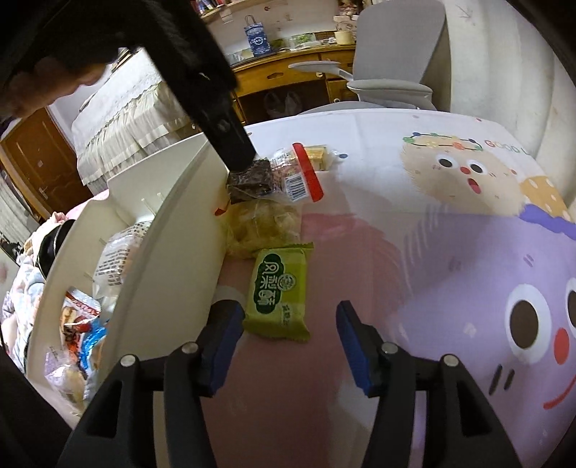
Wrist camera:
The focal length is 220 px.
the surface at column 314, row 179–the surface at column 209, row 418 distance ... 204 mm
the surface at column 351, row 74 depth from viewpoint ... 713 mm
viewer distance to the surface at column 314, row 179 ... 176 mm
